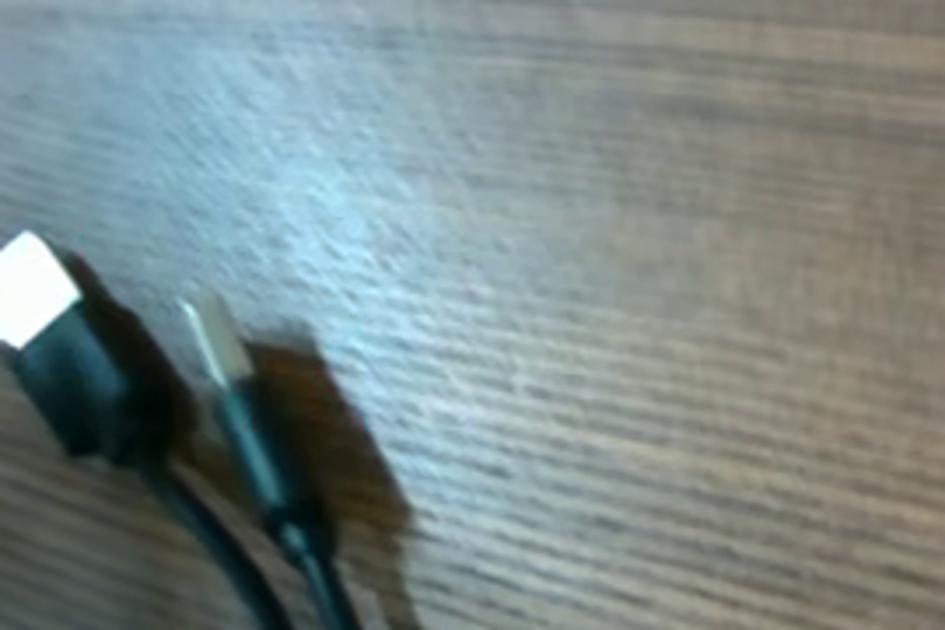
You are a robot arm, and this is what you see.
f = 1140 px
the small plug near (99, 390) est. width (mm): 14
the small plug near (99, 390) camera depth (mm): 139
